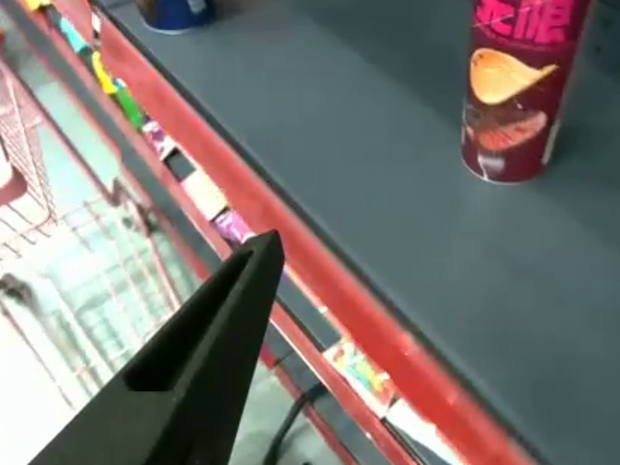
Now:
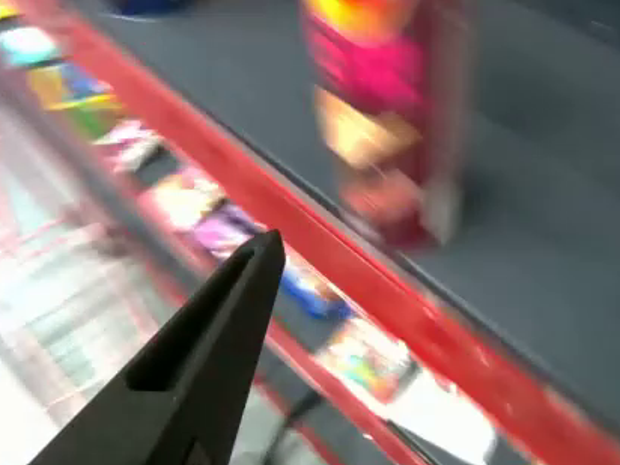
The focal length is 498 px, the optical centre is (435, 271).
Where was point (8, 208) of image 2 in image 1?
[52, 180]
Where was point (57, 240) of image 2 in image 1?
[93, 216]
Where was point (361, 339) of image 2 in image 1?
hidden
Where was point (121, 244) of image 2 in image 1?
[152, 222]
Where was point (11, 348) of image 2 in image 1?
[48, 314]
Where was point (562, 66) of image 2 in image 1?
hidden
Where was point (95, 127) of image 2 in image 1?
[131, 112]
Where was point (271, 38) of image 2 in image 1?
[286, 52]
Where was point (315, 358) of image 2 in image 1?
[320, 352]
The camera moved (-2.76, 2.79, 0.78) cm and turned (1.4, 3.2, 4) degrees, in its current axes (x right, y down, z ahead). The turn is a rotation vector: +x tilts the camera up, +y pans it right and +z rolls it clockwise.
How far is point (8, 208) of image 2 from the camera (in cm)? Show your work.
In image 1: (52, 180)
Lens distortion: small
With the camera's turn undone = (52, 180) rotated by (-1.4, -3.2, -4) degrees = (2, 218)
Parallax in y = 218 - 208 = 10 px
Pixels from centre = 218 - 271 = -53 px
Depth = (focal length * move down - pixels from centre * move ahead) / parallax = (498 * 2.79 - (-53) * 0.78) / 10 = (1389.42 - (-41.34)) / 10 = 1430.76 / 10 = 143.1 cm
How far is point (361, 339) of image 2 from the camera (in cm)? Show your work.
In image 1: hidden, so can't triangulate
Depth: about 69.1 cm
